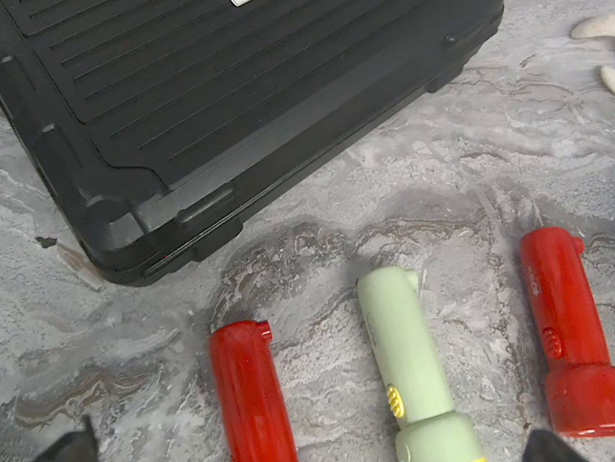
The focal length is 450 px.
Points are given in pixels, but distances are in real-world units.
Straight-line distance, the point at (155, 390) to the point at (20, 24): 249 mm.
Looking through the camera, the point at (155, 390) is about 289 mm away.
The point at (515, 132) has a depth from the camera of 376 mm.
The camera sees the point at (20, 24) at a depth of 302 mm.
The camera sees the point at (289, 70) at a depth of 294 mm.
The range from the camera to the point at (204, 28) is 307 mm.
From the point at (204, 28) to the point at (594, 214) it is 325 mm.
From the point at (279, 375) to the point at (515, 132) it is 269 mm.
